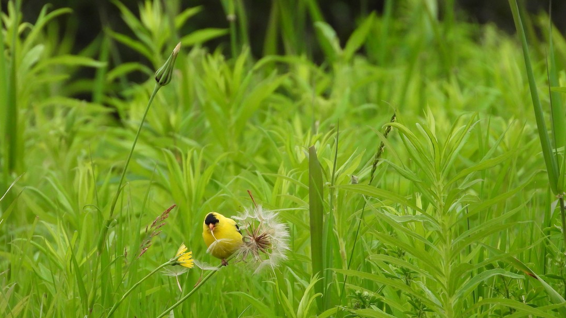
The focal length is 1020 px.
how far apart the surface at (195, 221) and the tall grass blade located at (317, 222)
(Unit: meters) Approximately 0.464 meters.
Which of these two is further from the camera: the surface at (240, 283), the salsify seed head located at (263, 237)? The surface at (240, 283) sits farther back.
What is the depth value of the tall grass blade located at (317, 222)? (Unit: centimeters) Looks like 131.7 centimeters.
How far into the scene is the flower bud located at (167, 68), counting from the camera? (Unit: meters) About 1.262 meters from the camera.
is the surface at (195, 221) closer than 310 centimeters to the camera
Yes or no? yes
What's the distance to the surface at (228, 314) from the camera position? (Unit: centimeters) About 156.5 centimeters from the camera.
